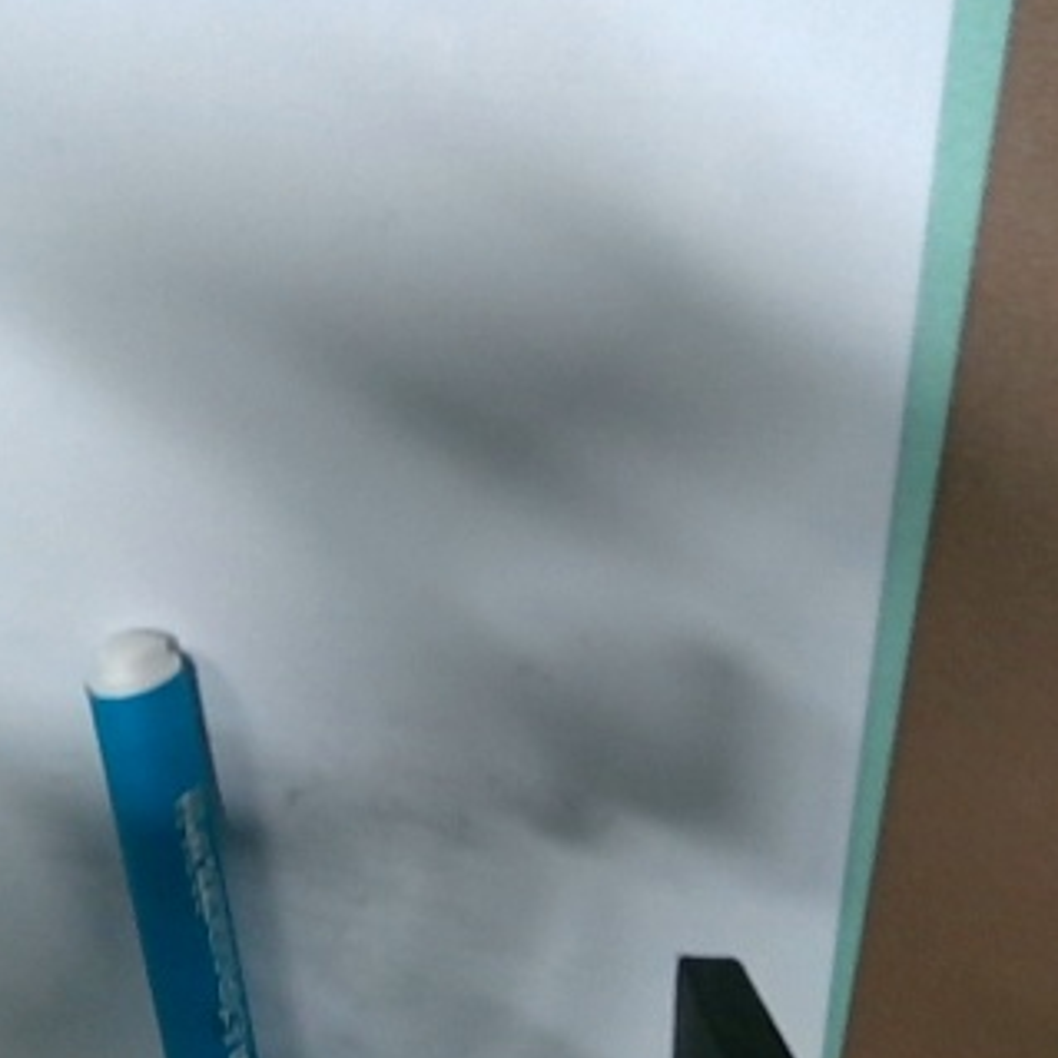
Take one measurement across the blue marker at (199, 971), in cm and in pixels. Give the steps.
True span ≈ 1.4 cm
Opposite edges: (151, 981), (235, 965)
Span in pixels = √((235 − 151)² + (981 − 965)²) = 86 px
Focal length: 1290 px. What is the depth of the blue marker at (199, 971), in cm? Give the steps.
Distance = focal length × true span ÷ span in pixels = 1290 × 1.4 ÷ 86 = 21.0 cm
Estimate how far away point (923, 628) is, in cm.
19.4
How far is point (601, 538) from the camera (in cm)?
19.6
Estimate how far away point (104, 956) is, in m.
0.228
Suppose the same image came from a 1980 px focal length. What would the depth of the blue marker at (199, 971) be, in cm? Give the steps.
Distance = focal length × true span ÷ span in pixels = 1980 × 1.4 ÷ 86 = 32.2 cm
